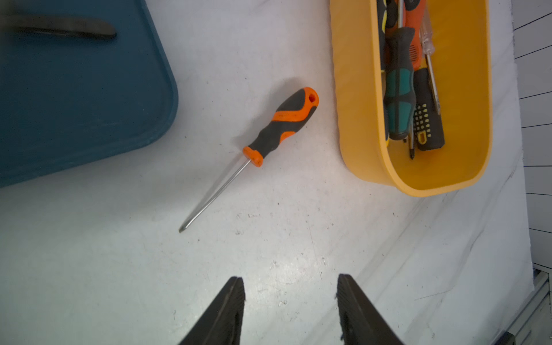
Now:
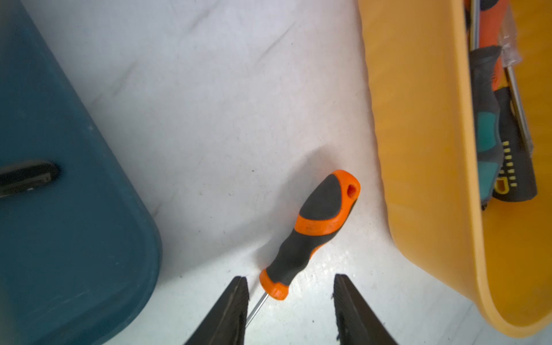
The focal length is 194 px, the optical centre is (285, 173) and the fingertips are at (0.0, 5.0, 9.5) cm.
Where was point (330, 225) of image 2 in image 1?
[296, 115]
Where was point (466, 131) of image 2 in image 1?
[375, 47]
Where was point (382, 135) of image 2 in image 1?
[338, 75]
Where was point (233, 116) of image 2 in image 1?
[236, 37]
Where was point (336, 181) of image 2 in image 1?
[302, 91]
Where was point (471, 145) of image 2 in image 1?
[377, 56]
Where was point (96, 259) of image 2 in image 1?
[129, 103]
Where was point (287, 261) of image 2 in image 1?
[263, 137]
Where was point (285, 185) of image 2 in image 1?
[267, 96]
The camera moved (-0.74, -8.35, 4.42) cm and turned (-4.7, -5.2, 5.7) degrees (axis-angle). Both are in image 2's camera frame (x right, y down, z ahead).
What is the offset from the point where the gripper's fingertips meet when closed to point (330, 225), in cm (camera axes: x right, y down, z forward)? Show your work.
Same point in image 1: (296, 115)
Lens distortion: small
With the camera's turn undone = (296, 115) rotated by (4.7, 5.2, -5.7) degrees = (307, 95)
Parallax in y = 95 - 225 = -130 px
Pixels from centre = 95 - 173 = -78 px
Depth = (focal length * move down - pixels from centre * move ahead) / parallax = (194 * (-8.35) - (-78) * 4.42) / (-130) = (-1619.9 - (-344.76)) / (-130) = -1275.14 / (-130) = 9.8 cm
Right of the camera = (x - centre x) * depth / focal length = (330 - 285) * 9.8 / 194 = 2.3 cm
Down from the camera = (y - centre y) * depth / focal length = (225 - 173) * 9.8 / 194 = 2.6 cm
From the fingertips = (right, down, depth) - fingertips = (2.3, 2.6, 9.8) - (0.0, 5.0, 9.5) = (2.3, -2.4, 0.3) cm
Between the fingers? no
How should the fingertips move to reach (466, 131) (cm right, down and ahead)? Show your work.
Same point in image 1: (375, 47)
Lens distortion: small, but non-square pixels can throw off triangulation
Estimated depth ≈ 7.8 cm
Right of the camera = (x - centre x) * depth / focal length = (466 - 285) * 7.8 / 194 = 7.3 cm
Down from the camera = (y - centre y) * depth / focal length = (131 - 173) * 7.8 / 194 = -1.7 cm
From the fingertips = (right, down, depth) - fingertips = (7.3, -1.7, 7.8) - (0.0, 5.0, 9.5) = (7.3, -6.7, -1.7) cm
Between the fingers? no
